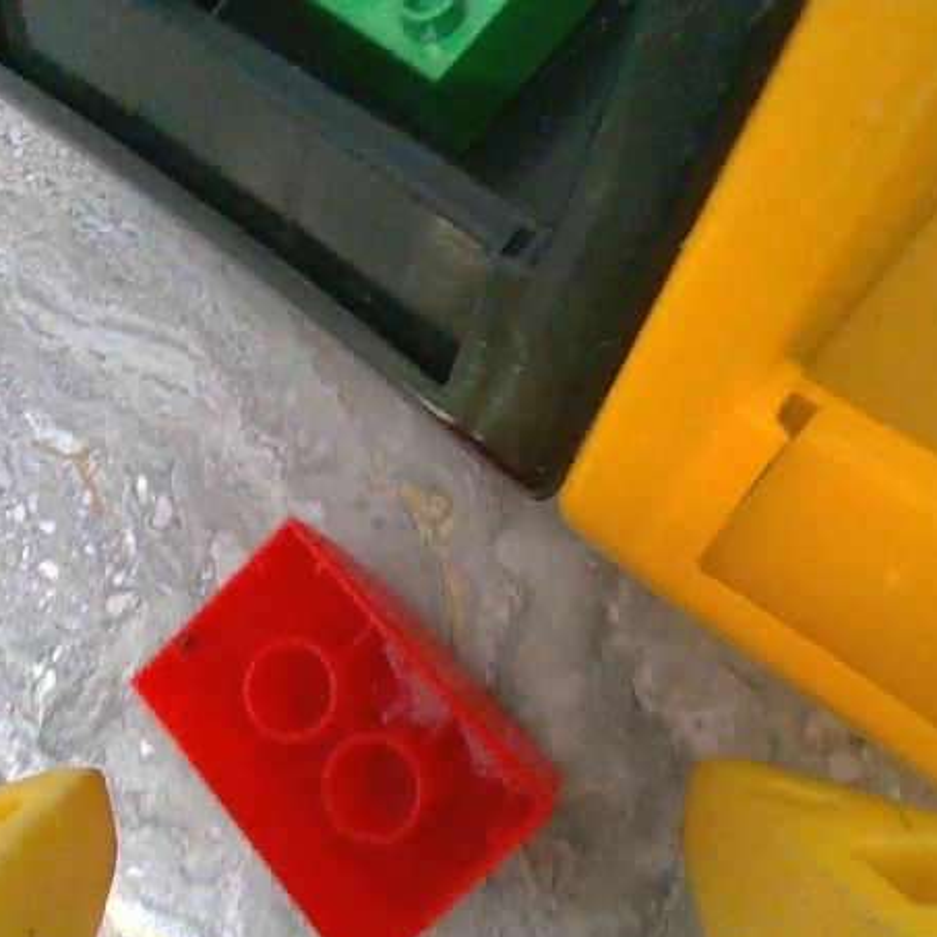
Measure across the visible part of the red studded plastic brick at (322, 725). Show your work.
Physical size ≈ 4.7 cm
Edge pixels: (211, 602), (468, 888)
Apparent size = sqrt((468 - 211)^2 + (888 - 602)^2) = 385 px
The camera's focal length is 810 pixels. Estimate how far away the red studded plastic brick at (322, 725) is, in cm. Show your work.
Depth = focal length * physical size / apparent size = 810 * 4.7 / 385 = 9.9 cm
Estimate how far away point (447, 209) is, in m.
0.085
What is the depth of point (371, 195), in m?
0.090
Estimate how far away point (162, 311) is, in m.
0.144
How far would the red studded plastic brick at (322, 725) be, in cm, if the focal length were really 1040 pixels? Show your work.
Depth = focal length * physical size / apparent size = 1040 * 4.7 / 385 = 12.7 cm
